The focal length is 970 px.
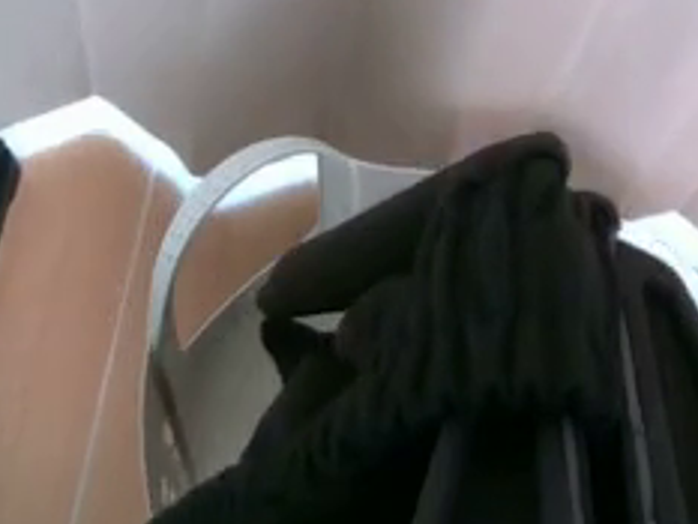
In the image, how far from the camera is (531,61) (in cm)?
74.3

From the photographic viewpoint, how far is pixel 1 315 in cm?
86.2

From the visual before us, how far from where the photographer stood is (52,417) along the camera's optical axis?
0.83 meters

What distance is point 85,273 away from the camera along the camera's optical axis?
0.89 m

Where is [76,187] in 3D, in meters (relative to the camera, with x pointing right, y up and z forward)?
(-0.240, 0.067, 0.932)

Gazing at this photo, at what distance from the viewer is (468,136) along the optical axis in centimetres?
82.6

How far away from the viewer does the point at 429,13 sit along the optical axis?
2.349ft

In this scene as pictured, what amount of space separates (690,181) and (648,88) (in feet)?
0.50

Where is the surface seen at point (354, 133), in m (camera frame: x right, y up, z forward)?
(0.008, 0.114, 0.883)

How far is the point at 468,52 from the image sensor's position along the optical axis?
724 millimetres

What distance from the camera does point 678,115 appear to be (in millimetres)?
796

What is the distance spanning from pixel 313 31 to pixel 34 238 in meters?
0.32

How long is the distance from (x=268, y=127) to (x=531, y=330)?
31.29 inches

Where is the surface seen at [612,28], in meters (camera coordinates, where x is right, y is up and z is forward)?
(0.196, 0.174, 0.714)

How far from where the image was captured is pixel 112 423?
0.83m
